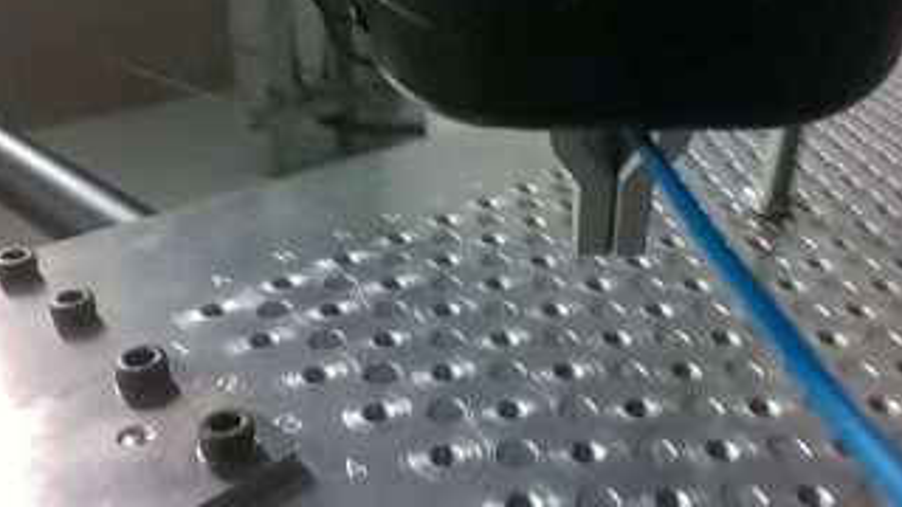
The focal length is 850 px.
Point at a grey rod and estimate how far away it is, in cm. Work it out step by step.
Position in the image: (54, 195)
Opposite edges: (14, 213), (47, 154)
Size in pixels = √((47 - 14)² + (213 - 154)²) = 68 px
True size ≈ 2.8 cm
Distance from the camera = focal length · true size / size in pixels = 850 · 2.8 / 68 = 35.0 cm
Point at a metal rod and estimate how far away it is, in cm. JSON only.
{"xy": [768, 198], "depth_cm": 29.3}
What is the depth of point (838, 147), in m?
0.370
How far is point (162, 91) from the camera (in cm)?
244.0
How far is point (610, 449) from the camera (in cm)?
17.5
